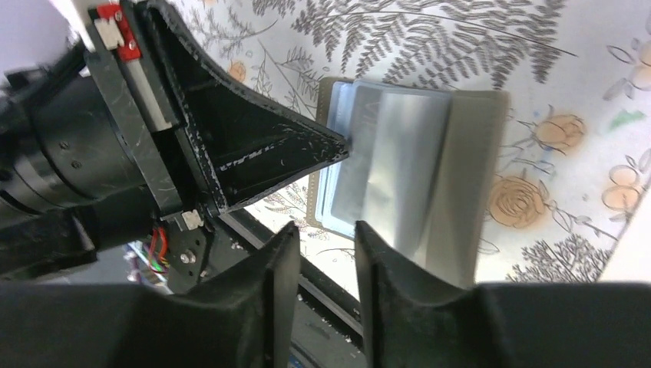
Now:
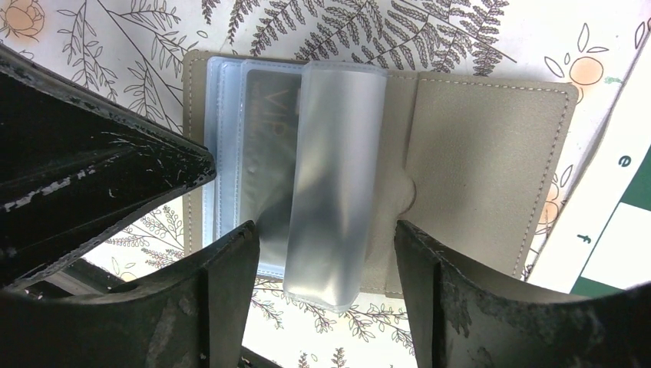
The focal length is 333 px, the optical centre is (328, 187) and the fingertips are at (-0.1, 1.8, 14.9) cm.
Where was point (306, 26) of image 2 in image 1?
[392, 53]
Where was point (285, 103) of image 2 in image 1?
[374, 111]
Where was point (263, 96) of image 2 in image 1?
[363, 105]
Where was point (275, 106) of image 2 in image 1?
[370, 112]
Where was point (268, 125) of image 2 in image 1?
[364, 124]
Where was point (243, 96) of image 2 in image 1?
[352, 105]
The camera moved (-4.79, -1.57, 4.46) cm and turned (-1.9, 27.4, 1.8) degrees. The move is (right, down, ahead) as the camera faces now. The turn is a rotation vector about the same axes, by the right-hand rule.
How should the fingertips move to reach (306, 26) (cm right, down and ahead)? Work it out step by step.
Match in image 1: (392, 53)
Lens distortion: small
Corrected for the turn = (392, 53) rotated by (1.9, -27.4, -1.8) degrees = (224, 36)
Parallax in x = 224 − 306 = -82 px
Pixels from centre = 224 − 328 = -104 px
Depth = (focal length × move right − pixels from centre × move ahead) ÷ parallax = (333 × (-4.79) − (-104) × 4.46) ÷ (-82) = (-1595.07 − (-463.84)) ÷ (-82) = -1131.23 ÷ (-82) = 13.8 cm
Right of the camera = (x − centre x) × depth ÷ focal length = (306 − 328) × 13.8 ÷ 333 = -0.9 cm
Down from the camera = (y − centre y) × depth ÷ focal length = (26 − 187) × 13.8 ÷ 333 = -6.7 cm
From the fingertips = (right, down, depth) − fingertips = (-0.9, -6.7, 13.8) − (-0.1, 1.8, 14.9) = (-0.8, -8.5, -1.1) cm
Would closing now pinch that exact spot? no
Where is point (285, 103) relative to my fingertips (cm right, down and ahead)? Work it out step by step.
Match in image 1: (374, 111)
Lens distortion: small
Corrected for the turn = (374, 111) rotated by (1.9, -27.4, -1.8) degrees = (207, 96)
Parallax in x = 207 − 285 = -78 px
Pixels from centre = 207 − 328 = -121 px
Depth = (focal length × move right − pixels from centre × move ahead) ÷ parallax = (333 × (-4.79) − (-121) × 4.46) ÷ (-78) = (-1595.07 − (-539.66)) ÷ (-78) = -1055.41 ÷ (-78) = 13.5 cm
Right of the camera = (x − centre x) × depth ÷ focal length = (285 − 328) × 13.5 ÷ 333 = -1.7 cm
Down from the camera = (y − centre y) × depth ÷ focal length = (103 − 187) × 13.5 ÷ 333 = -3.4 cm
From the fingertips = (right, down, depth) − fingertips = (-1.7, -3.4, 13.5) − (-0.1, 1.8, 14.9) = (-1.6, -5.2, -1.4) cm
Would closing now pinch that exact spot? no
